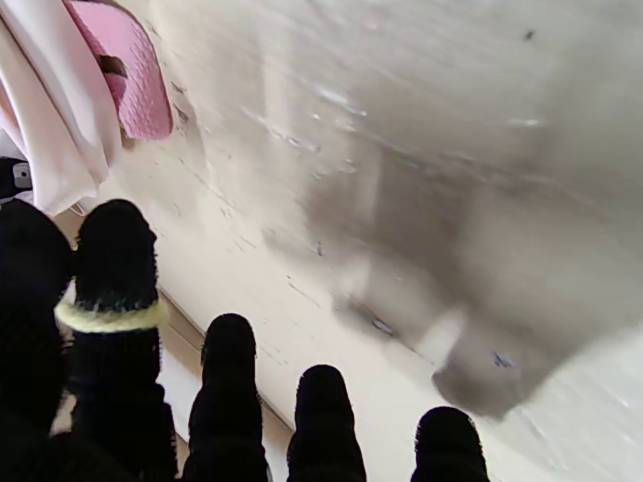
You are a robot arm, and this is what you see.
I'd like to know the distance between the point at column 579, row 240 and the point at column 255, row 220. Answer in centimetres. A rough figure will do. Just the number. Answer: 13
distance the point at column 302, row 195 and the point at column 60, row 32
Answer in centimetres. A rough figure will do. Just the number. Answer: 12
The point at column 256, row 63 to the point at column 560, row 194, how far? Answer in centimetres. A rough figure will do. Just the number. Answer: 8
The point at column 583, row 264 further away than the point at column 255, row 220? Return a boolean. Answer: False
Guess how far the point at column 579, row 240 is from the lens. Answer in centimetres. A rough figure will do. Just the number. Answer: 9
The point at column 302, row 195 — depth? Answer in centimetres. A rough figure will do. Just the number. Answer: 15
